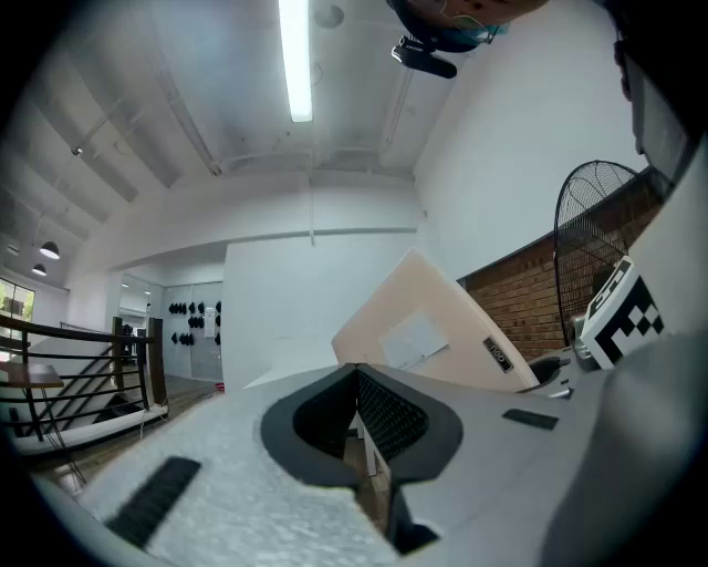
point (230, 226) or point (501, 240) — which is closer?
point (501, 240)

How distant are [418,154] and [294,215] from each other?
1898 mm

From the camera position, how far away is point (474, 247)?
4.388 feet

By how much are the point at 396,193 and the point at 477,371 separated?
2337 millimetres

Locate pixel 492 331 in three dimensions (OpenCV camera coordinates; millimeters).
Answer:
(140, 50, 136)

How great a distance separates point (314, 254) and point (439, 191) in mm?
1624

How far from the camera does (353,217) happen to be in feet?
6.128

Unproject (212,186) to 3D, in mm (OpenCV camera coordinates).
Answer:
(-2102, -1430, 1842)

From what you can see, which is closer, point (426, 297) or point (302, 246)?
point (426, 297)

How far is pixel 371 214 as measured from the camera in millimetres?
1905

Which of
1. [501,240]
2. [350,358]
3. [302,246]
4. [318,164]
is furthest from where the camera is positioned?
[318,164]

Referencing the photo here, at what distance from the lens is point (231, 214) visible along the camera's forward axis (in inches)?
68.74

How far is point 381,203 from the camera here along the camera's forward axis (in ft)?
6.445

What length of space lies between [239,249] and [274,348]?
1183mm

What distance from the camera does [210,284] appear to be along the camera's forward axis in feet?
11.606

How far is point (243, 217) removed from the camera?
5.734ft

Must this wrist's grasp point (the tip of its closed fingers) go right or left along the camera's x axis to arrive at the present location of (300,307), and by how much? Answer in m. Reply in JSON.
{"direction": "left", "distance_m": 0.539}

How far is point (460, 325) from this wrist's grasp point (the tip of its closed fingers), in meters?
0.120

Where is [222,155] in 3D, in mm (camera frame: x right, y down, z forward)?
(-1871, -1813, 1665)

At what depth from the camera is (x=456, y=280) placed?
5.238 ft

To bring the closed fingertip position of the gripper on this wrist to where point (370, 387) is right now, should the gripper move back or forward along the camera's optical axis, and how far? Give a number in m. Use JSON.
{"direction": "back", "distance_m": 0.020}

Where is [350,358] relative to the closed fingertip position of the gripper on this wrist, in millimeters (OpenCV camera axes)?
(-15, 80, 168)

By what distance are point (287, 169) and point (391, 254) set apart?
6.088 ft

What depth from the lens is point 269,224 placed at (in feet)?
5.750

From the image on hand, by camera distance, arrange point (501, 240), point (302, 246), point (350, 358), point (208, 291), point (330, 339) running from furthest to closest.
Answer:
point (208, 291)
point (302, 246)
point (330, 339)
point (501, 240)
point (350, 358)

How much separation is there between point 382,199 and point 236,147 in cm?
216.9

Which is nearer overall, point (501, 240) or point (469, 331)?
point (469, 331)
